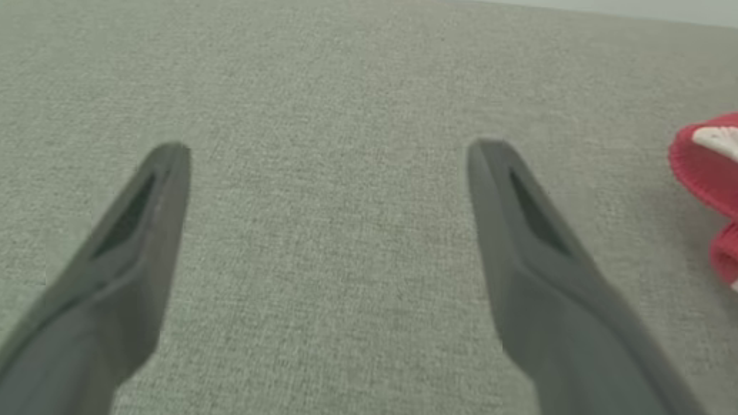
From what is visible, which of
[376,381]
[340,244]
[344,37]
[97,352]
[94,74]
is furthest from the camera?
[344,37]

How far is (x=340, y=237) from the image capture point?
0.860ft

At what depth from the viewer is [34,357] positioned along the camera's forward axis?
7.2 centimetres

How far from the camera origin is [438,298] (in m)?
0.244

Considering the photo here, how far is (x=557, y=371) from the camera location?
0.081 metres

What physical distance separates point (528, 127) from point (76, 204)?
199mm

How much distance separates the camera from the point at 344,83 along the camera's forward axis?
344 mm

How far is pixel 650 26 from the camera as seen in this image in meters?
0.440

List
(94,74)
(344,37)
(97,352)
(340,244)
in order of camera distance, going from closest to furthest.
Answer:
1. (97,352)
2. (340,244)
3. (94,74)
4. (344,37)

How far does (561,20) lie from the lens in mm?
441

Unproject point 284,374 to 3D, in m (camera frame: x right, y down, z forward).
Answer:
(-0.027, 0.052, 0.221)

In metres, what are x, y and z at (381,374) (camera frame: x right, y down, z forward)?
(0.004, 0.052, 0.224)

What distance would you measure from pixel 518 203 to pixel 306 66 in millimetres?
275

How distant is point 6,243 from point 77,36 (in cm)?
17.7

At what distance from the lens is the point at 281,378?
0.721 ft

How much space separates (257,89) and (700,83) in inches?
9.12

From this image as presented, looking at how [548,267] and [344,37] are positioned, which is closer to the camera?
[548,267]

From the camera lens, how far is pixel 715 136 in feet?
0.805

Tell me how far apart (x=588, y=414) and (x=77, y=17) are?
0.417 meters

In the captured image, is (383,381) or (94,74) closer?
(383,381)

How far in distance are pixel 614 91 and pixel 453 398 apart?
0.205 m

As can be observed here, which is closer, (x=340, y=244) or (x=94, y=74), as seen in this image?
(x=340, y=244)

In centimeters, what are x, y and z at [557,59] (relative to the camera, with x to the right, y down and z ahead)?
(10.3, -8.2, 38.5)
